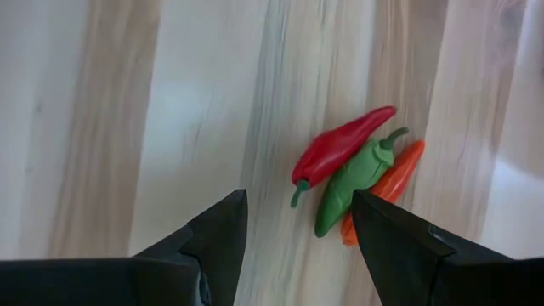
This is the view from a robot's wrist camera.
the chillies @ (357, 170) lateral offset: Right by 1 inch.
